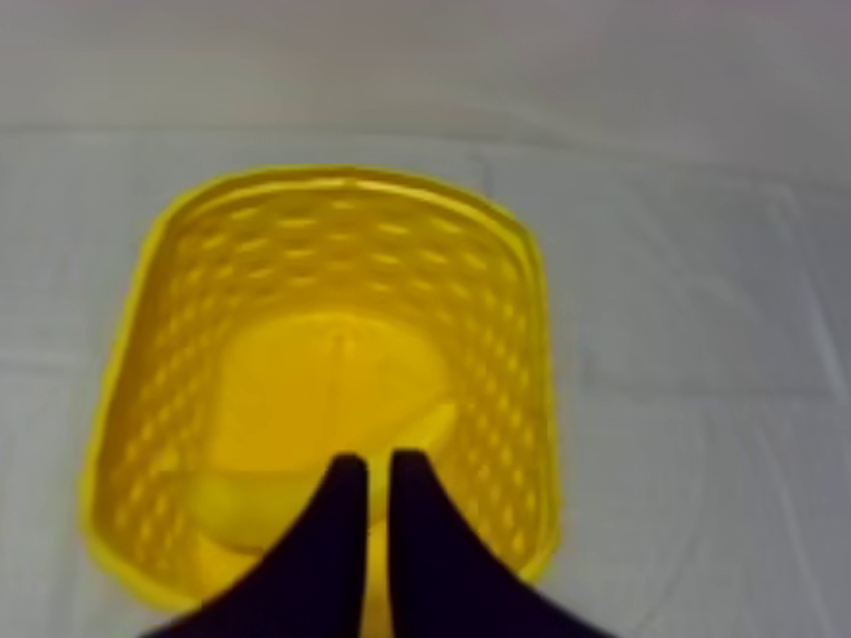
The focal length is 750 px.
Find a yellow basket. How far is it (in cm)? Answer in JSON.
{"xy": [335, 325], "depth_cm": 42.2}
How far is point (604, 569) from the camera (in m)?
0.368
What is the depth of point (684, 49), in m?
0.472
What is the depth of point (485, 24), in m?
0.461
